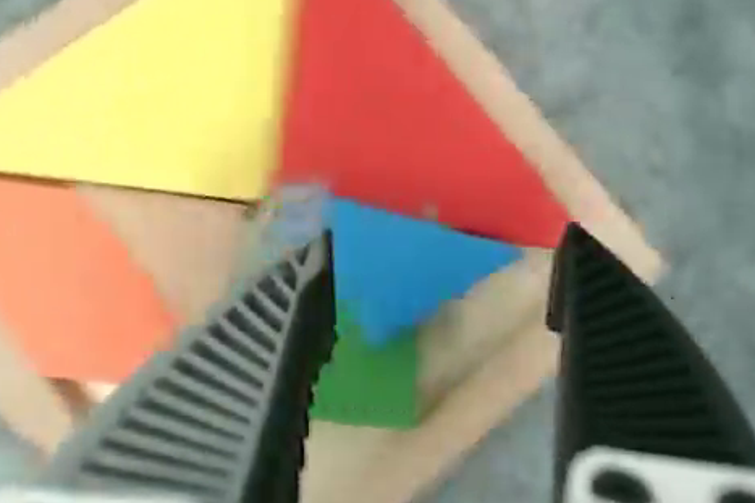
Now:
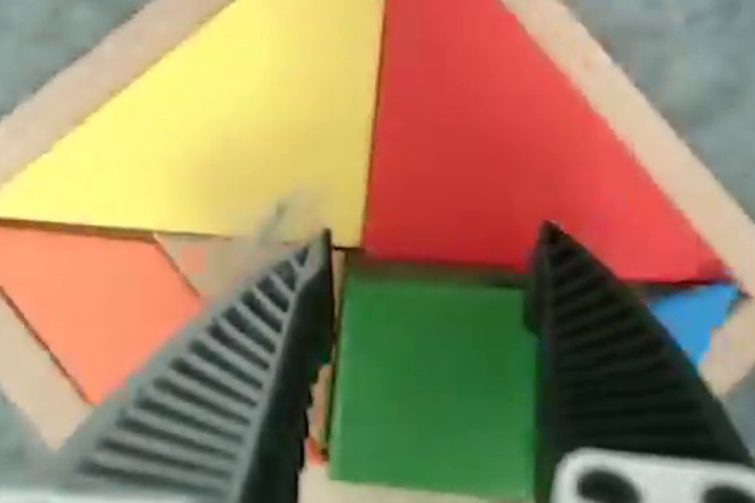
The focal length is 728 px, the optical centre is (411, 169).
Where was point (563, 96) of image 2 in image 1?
[445, 80]
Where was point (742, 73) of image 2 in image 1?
[601, 72]
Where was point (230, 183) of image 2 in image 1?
[145, 145]
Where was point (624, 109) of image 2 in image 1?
[498, 94]
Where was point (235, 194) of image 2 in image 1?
[149, 155]
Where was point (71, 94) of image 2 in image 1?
[3, 62]
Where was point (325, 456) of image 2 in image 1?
hidden
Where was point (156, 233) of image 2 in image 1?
[73, 188]
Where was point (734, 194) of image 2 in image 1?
[594, 174]
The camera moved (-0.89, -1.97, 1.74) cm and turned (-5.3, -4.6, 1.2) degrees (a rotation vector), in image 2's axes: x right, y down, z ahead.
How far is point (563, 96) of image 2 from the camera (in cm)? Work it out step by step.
Match in image 1: (445, 80)
Lens distortion: small
Corrected for the turn = (445, 80) rotated by (5.3, 4.6, -1.2) degrees = (502, 8)
Shift in y = 8 - 96 = -88 px
Pixels from centre = 8 - 169 = -161 px
Depth = (focal length · move down - pixels from centre · move ahead) / shift = (728 · (-1.97) - (-161) · 1.74) / (-88) = (-1434.16 - (-280.14)) / (-88) = -1154.02 / (-88) = 13.1 cm
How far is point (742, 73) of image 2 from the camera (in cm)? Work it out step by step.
Match in image 1: (601, 72)
Lens distortion: small
Corrected for the turn = (601, 72) rotated by (5.3, 4.6, -1.2) degrees = (666, -6)
Shift in y = -6 - 73 = -79 px
Pixels from centre = -6 - 169 = -175 px
Depth = (focal length · move down - pixels from centre · move ahead) / shift = (728 · (-1.97) - (-175) · 1.74) / (-79) = (-1434.16 - (-304.5)) / (-79) = -1129.66 / (-79) = 14.3 cm
